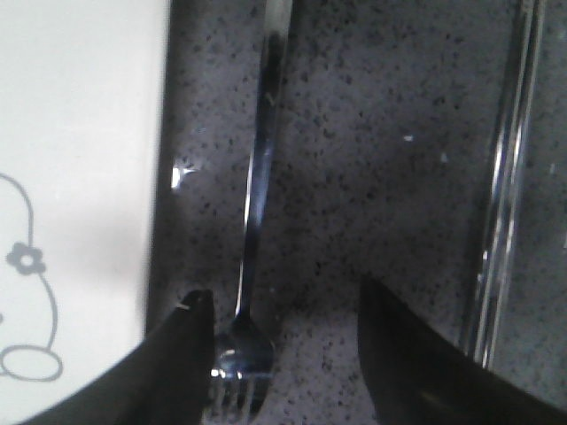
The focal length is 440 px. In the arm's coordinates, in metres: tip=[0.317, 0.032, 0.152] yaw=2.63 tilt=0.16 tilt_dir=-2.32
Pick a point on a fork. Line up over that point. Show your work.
Fork: pixel (241, 374)
Going straight down, the gripper lands at: (286, 271)
Offset right in the picture: about -0.016 m
Offset up in the picture: about -0.032 m
Picture right, in the arm's axes = (cos(yaw), sin(yaw)) = (cos(2.63), sin(2.63)) = (-0.872, 0.490)
Picture up, in the arm's axes = (-sin(yaw), cos(yaw)) = (-0.490, -0.872)
Move = offset right * picture right + offset up * picture up = -0.016 * (-0.872, 0.490) + (-0.032) * (-0.490, -0.872) = (0.030, 0.020) m
Goal = tip + move = (0.317, 0.032) + (0.030, 0.020) = (0.347, 0.052) m
Distance to move = sqrt(0.030^2 + 0.020^2) = 0.036 m
Already lined up (within 0.02 m)? 0.036 >= 0.02, so no
